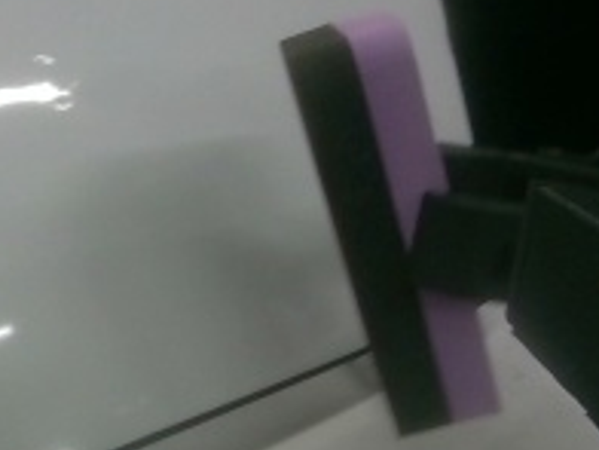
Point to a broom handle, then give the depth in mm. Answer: This photo doesn't show any broom handle.
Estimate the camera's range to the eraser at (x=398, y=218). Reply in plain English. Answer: About 165 mm from the camera.
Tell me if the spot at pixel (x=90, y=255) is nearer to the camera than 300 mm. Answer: Yes
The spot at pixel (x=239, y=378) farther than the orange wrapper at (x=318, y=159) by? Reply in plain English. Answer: I don't see any orange wrapper in this image.
